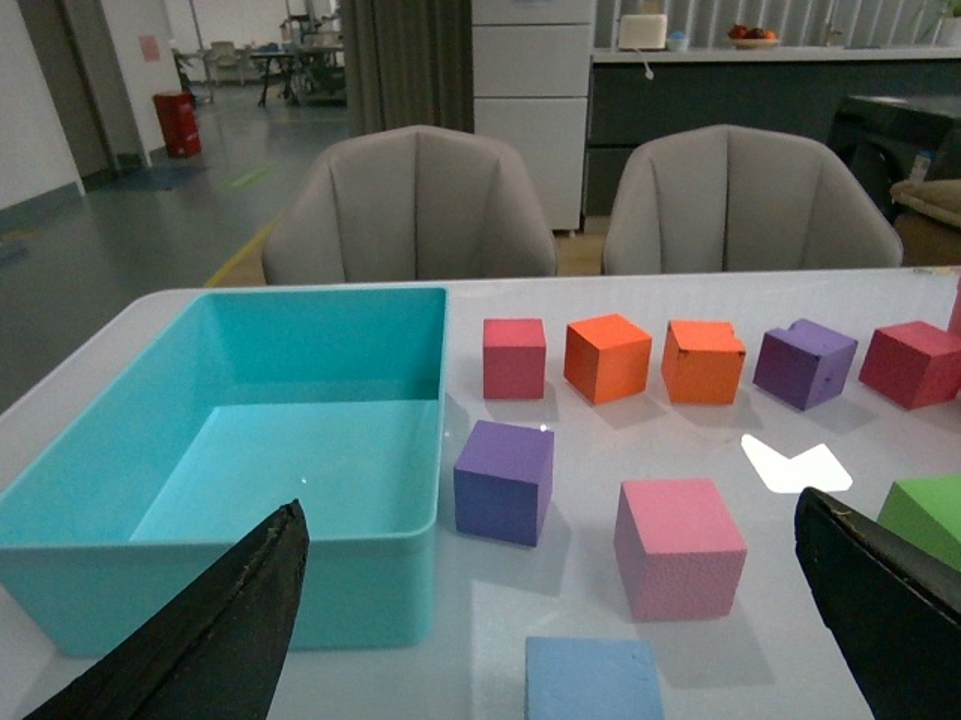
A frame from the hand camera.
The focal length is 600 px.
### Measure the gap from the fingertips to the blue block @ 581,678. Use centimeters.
about 22 cm

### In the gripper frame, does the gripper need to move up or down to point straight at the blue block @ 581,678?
down

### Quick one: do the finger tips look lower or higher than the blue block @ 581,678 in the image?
higher

